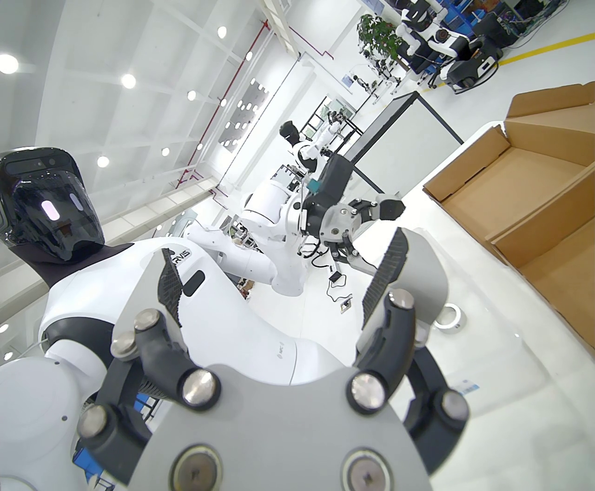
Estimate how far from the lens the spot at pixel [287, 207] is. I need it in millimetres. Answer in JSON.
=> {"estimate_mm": 399}
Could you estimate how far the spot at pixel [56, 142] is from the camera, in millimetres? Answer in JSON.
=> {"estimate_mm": 3006}
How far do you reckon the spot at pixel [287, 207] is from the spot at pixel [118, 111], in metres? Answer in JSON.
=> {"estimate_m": 4.61}
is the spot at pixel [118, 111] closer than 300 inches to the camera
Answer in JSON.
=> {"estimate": true}
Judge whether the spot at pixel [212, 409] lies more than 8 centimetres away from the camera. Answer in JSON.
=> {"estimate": false}
